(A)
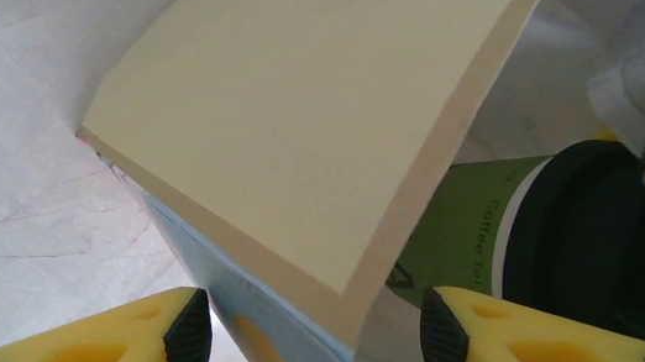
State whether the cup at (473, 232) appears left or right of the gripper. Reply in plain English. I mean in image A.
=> Right for the cup at (473, 232).
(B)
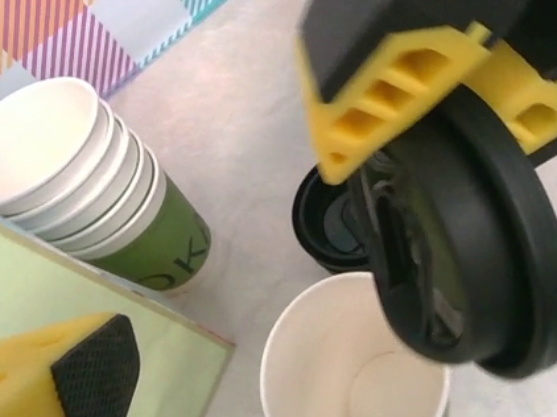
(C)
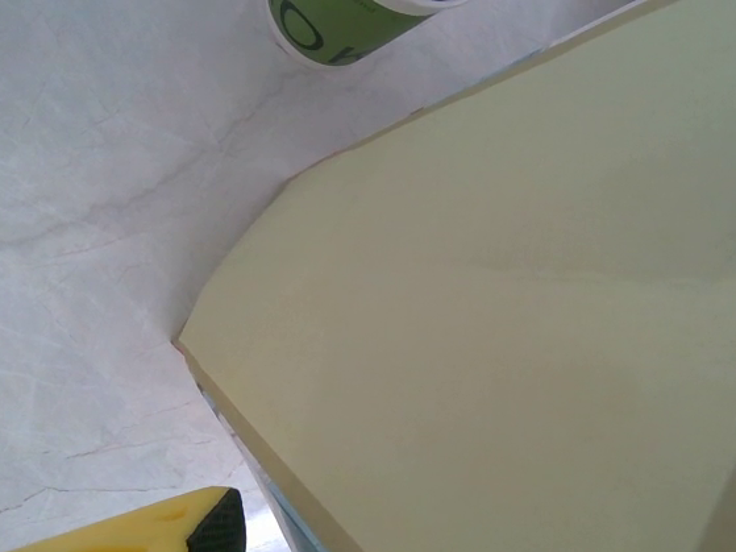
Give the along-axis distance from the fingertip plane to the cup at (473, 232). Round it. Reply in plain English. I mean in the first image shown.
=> About 6 cm along the axis.
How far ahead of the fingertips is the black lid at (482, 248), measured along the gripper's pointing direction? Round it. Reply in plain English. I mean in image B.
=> I'd say 2 cm.
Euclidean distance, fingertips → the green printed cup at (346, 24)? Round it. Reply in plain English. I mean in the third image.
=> The green printed cup at (346, 24) is 22 cm away.
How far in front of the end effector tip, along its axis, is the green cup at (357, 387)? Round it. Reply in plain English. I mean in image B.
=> Something like 16 cm.
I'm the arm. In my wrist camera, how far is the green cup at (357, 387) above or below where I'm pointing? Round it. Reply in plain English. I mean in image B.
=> 21 cm down in the wrist view.
